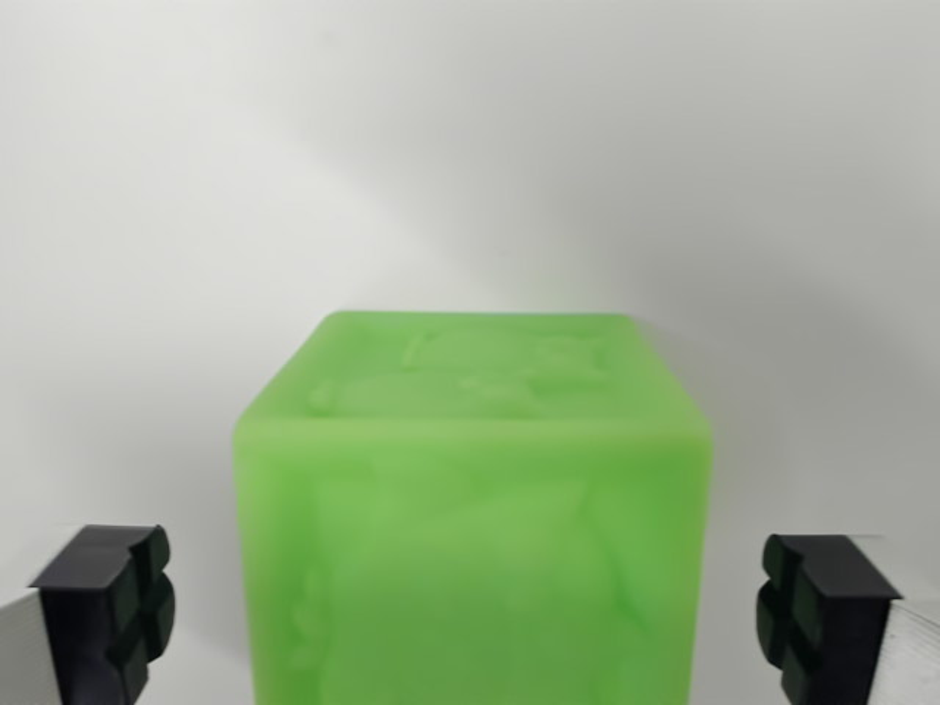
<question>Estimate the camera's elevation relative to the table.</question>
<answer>about 12.7 cm</answer>
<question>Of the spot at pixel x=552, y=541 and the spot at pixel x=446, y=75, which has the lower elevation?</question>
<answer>the spot at pixel x=446, y=75</answer>
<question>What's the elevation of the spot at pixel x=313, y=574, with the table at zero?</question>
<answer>about 4.9 cm</answer>
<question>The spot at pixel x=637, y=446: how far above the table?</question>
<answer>about 4.8 cm</answer>
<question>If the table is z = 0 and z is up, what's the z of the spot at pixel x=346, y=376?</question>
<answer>about 3.0 cm</answer>
